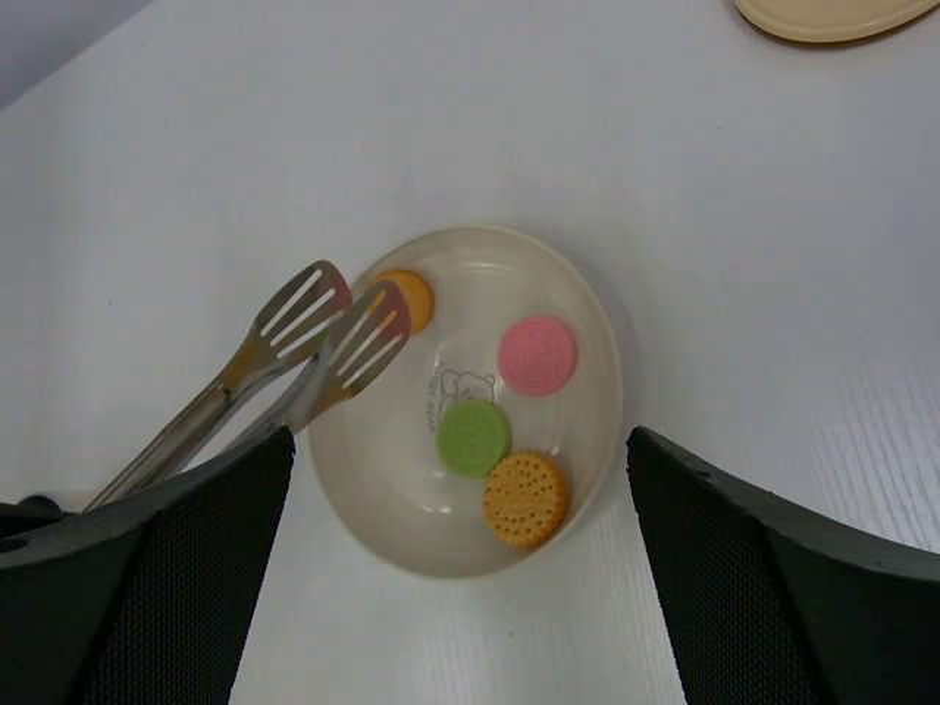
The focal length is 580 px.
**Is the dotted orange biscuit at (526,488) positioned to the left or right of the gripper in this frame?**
I'd say right.

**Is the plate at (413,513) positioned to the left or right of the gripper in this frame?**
I'd say left.

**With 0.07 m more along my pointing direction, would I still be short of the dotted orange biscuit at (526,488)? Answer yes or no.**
no

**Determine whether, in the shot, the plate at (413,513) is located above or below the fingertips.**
In the shot, the plate at (413,513) is below the fingertips.

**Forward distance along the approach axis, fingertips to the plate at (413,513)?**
Roughly 0.066 m ahead of the tips.

